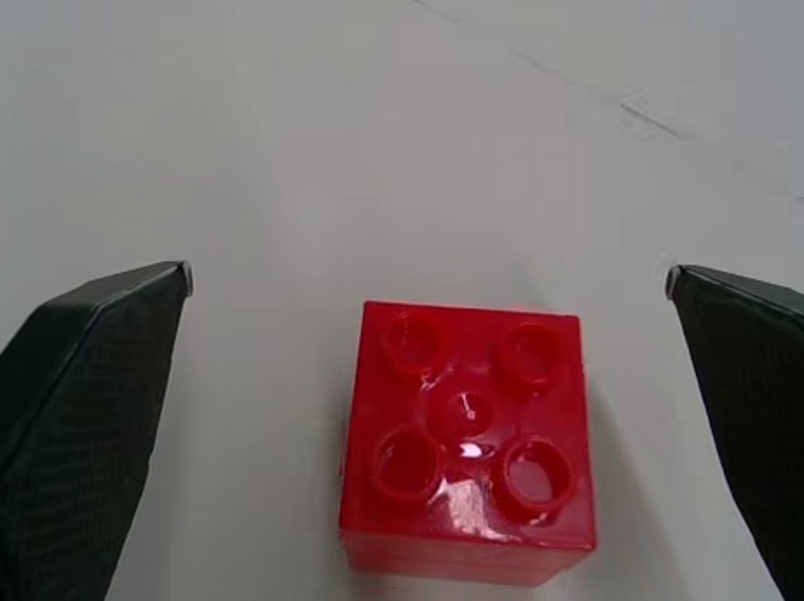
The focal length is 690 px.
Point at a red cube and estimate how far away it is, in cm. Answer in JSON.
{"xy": [468, 438], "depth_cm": 8.8}
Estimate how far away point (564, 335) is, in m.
0.095
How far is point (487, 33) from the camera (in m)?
0.180
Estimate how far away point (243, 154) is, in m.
0.154
